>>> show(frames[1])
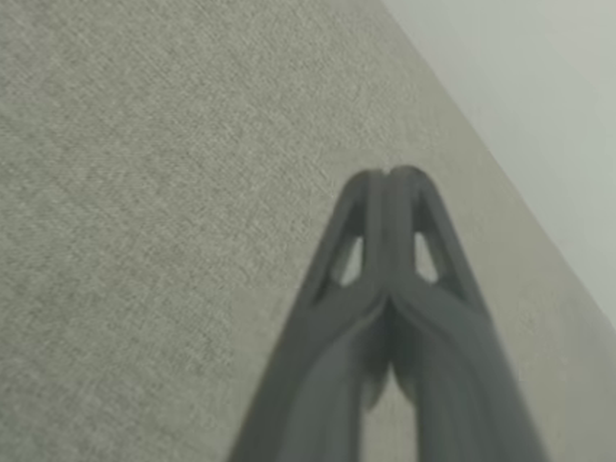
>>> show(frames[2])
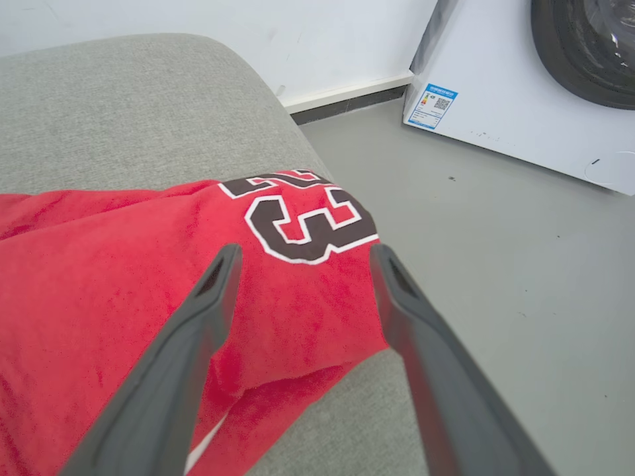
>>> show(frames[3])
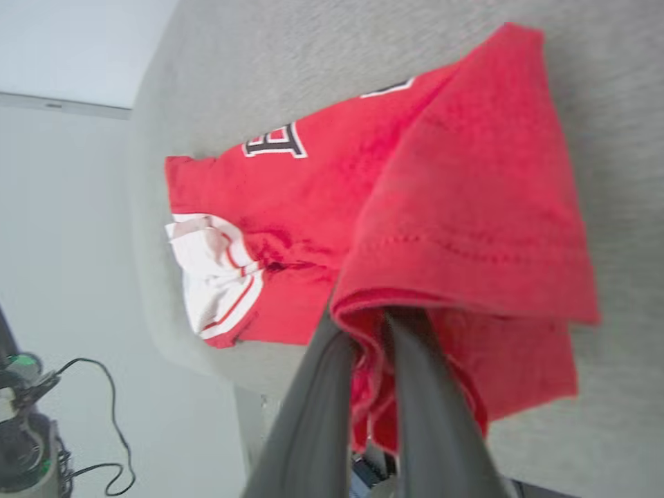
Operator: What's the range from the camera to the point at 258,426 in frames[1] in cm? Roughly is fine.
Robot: 7 centimeters
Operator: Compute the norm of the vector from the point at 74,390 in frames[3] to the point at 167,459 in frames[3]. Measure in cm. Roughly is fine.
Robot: 30 centimeters
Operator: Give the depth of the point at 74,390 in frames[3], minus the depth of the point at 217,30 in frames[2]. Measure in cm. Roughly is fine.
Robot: 33 centimeters
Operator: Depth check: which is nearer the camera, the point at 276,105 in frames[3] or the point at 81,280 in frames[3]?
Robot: the point at 276,105 in frames[3]
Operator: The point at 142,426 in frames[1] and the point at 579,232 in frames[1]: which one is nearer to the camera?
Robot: the point at 142,426 in frames[1]
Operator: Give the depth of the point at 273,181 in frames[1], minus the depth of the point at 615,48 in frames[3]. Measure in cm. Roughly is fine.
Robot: 16 centimeters
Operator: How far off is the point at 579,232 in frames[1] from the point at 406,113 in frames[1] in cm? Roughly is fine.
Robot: 46 centimeters
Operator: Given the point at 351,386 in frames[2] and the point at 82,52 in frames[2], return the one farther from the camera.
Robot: the point at 82,52 in frames[2]
